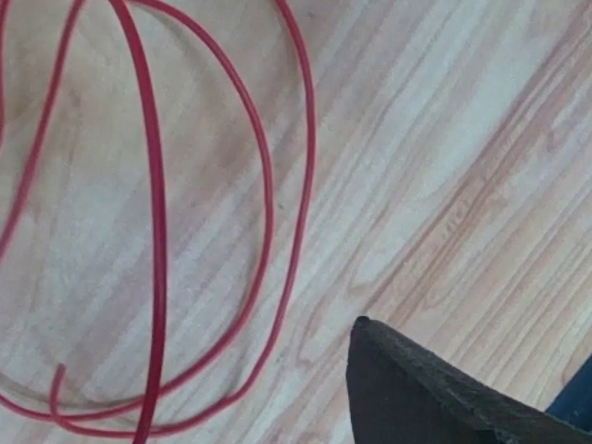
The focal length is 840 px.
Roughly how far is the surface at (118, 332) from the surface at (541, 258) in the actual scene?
approx. 0.114 m

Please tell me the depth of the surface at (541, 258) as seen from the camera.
approx. 0.238 m

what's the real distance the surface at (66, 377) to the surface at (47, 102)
approx. 0.072 m

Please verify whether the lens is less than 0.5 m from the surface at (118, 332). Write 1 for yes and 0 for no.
1

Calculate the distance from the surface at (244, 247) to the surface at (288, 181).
approx. 0.020 m

